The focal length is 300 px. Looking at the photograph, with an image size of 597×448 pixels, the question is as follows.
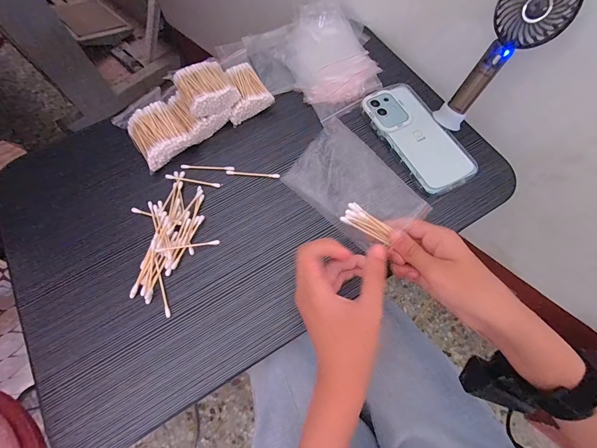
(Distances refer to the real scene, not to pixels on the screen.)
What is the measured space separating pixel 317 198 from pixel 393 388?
22.9cm

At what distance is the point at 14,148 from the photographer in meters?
0.475

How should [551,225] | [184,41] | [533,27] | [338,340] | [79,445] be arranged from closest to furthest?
[338,340], [79,445], [533,27], [551,225], [184,41]

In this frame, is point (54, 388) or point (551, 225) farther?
point (551, 225)

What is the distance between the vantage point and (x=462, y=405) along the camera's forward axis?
0.336m

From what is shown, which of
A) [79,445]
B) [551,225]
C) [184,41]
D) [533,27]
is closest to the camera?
[79,445]

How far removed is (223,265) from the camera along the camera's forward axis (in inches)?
13.80

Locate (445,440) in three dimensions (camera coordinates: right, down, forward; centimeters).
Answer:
(15.2, 22.3, 31.3)

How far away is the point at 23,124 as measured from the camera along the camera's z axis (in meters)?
1.028

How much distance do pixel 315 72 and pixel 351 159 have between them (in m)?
0.213

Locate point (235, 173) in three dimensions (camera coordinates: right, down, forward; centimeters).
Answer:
(-8.1, -6.5, 38.9)

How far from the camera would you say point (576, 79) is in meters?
0.357

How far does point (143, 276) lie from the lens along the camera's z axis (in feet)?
1.102

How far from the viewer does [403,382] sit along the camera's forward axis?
339mm

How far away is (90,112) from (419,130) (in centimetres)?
99.7

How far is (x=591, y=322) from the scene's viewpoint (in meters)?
0.597

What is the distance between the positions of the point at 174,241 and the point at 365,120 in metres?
0.292

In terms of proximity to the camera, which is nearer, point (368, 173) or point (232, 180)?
point (368, 173)

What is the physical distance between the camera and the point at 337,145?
28.2 cm

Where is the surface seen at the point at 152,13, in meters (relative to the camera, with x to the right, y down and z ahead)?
(-0.469, -0.679, 0.978)

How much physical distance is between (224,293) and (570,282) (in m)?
0.623
